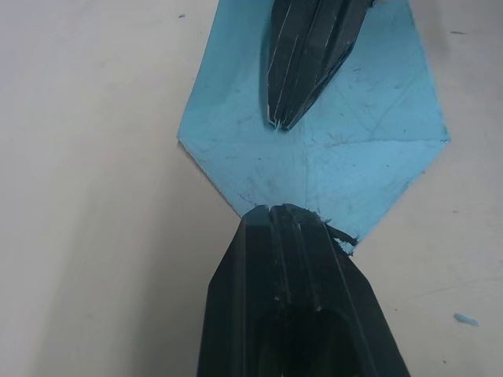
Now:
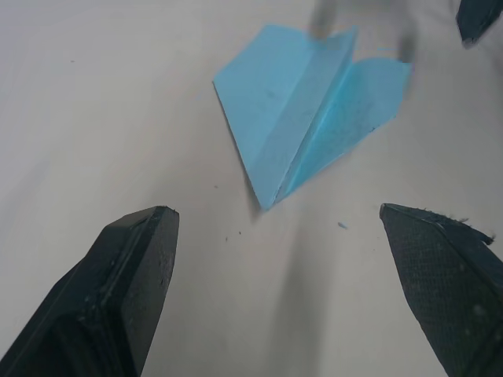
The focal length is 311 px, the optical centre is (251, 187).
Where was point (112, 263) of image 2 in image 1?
on the gripper
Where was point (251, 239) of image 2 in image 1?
hidden
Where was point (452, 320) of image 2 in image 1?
on the gripper
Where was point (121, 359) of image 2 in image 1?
on the gripper
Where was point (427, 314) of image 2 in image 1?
on the gripper
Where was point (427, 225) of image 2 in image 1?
on the gripper
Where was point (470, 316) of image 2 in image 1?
on the gripper
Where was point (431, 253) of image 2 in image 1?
on the gripper
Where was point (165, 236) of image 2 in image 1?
on the gripper
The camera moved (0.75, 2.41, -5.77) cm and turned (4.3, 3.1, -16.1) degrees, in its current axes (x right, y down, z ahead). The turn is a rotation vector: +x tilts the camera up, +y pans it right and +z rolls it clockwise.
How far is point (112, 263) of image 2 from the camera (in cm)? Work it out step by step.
Match in image 1: it moves with the camera, so can't triangulate
Depth ≈ 6.2 cm
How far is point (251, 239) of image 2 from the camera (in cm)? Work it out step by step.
Match in image 1: hidden, so can't triangulate
Depth ≈ 15.2 cm
